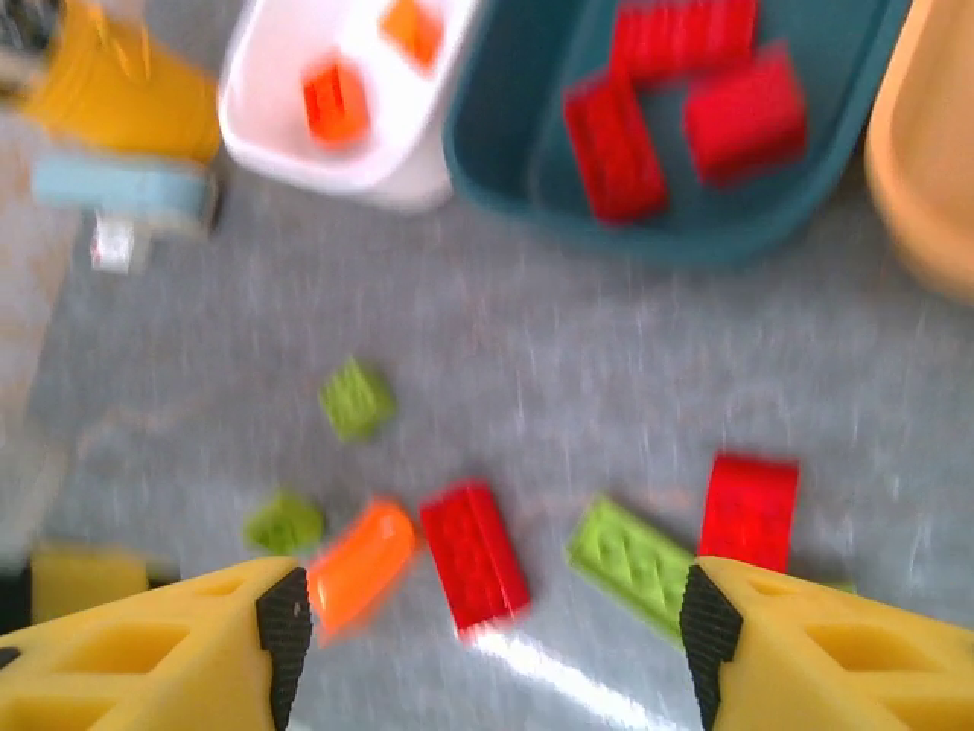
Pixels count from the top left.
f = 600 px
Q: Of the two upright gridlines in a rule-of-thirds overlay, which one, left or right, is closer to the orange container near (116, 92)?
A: left
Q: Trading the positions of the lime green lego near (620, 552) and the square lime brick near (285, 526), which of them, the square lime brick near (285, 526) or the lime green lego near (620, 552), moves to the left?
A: the lime green lego
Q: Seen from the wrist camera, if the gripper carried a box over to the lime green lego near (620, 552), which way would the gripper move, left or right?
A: right
